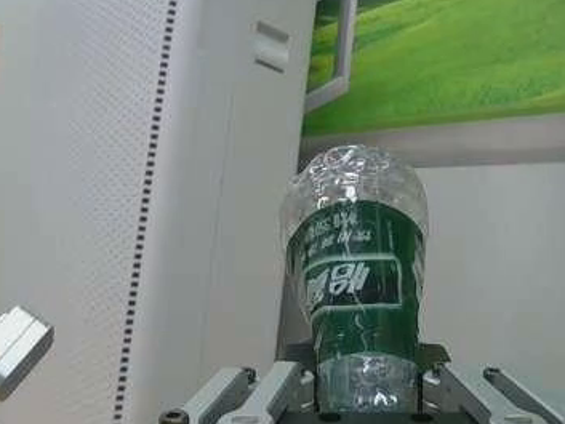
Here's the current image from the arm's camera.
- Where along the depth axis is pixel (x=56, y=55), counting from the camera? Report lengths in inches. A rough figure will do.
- 50 inches
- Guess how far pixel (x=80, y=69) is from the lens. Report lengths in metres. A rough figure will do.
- 1.17 metres
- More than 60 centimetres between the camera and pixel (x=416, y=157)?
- Yep
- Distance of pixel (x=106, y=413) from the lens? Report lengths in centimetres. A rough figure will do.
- 95 centimetres
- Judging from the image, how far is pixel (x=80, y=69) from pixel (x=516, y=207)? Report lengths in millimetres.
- 820 millimetres
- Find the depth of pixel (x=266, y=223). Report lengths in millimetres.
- 1086 millimetres
